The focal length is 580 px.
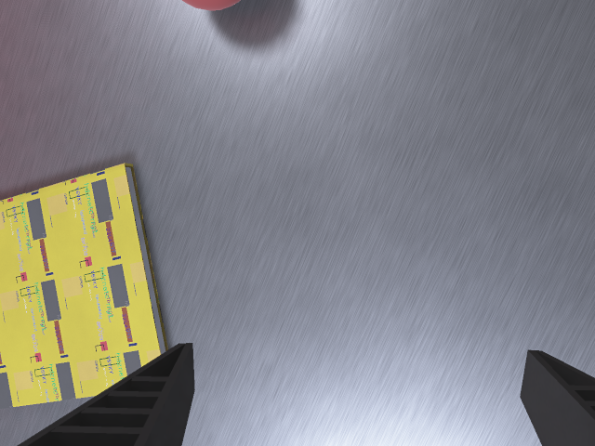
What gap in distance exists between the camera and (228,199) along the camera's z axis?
425 mm

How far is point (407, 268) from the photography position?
0.380 metres

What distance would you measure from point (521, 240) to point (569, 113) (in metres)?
0.080

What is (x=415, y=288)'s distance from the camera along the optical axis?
379mm

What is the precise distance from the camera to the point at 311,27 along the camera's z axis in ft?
1.315

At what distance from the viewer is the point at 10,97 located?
0.496 m

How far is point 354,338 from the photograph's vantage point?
0.394 m

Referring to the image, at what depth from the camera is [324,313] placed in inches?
15.78

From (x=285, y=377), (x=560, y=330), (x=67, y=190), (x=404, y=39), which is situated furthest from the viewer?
(x=67, y=190)

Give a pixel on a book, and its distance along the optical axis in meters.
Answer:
[75,289], 0.461 meters

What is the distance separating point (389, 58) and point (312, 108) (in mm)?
60

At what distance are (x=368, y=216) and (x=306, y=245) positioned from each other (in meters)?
0.048

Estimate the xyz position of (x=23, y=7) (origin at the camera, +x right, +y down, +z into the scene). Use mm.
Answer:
(-230, -180, 489)

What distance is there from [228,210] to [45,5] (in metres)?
0.239

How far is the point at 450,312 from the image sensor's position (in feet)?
1.219

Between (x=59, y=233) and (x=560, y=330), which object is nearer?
(x=560, y=330)

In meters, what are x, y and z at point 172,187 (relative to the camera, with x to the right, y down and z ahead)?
(-0.095, -0.027, 0.441)

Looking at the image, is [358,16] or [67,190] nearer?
[358,16]
